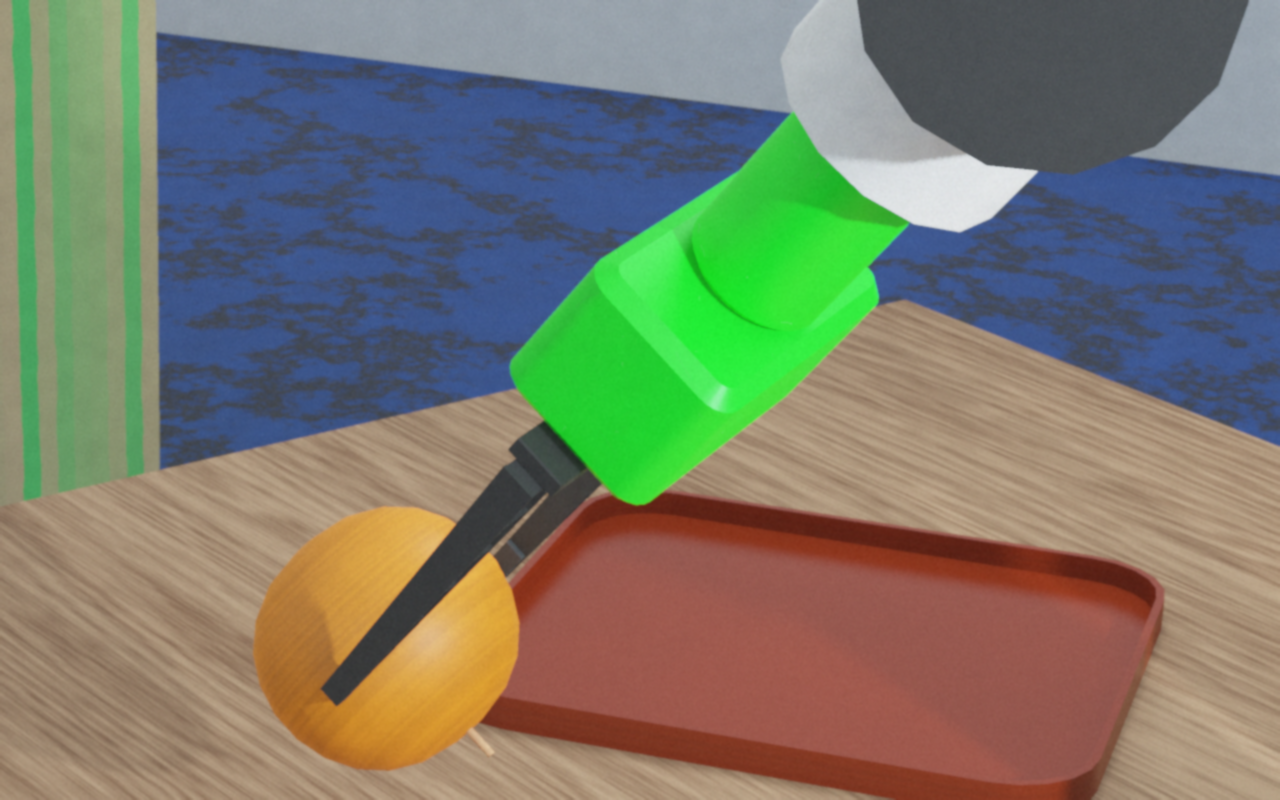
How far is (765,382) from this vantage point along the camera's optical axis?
2.761 ft

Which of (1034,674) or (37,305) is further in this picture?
(37,305)

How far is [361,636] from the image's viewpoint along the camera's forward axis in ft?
3.082

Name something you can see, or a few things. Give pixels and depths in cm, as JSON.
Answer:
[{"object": "tray", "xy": [829, 649], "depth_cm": 118.4}]

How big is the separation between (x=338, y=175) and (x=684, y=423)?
3226 mm

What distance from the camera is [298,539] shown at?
1267 mm

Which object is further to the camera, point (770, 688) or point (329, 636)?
point (770, 688)

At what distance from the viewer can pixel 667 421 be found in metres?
0.833

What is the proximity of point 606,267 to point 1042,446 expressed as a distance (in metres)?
0.601

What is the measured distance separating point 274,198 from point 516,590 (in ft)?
9.048

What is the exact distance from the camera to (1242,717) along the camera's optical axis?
3.777 ft

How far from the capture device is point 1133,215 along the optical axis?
4.007 metres

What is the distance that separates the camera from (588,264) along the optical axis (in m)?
3.723

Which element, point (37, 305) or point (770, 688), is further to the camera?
point (37, 305)

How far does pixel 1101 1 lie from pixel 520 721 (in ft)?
1.495

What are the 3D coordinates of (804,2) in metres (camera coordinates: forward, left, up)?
(4.345, -0.222, 0.537)

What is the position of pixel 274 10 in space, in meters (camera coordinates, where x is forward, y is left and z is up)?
(4.601, 0.523, 0.558)

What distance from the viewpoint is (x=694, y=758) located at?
3.599 ft
